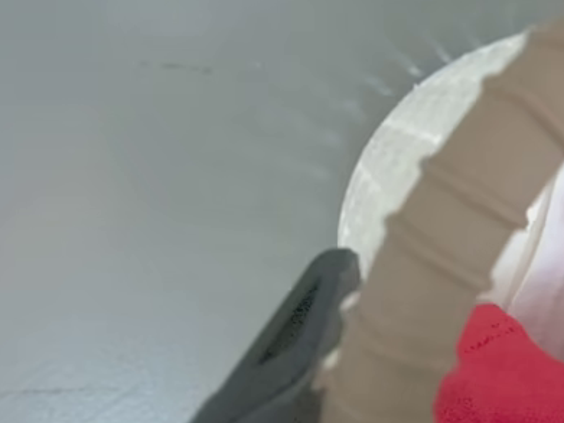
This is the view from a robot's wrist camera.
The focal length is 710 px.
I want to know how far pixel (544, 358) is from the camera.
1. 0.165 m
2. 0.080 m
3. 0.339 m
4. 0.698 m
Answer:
1
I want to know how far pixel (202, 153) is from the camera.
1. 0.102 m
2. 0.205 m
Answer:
2
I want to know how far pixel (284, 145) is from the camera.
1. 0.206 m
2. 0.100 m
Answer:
1
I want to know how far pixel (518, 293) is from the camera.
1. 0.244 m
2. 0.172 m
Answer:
2
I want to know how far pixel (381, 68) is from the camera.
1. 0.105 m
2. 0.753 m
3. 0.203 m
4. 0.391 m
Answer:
3
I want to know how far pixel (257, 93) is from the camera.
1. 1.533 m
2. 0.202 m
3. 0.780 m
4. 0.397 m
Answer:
2
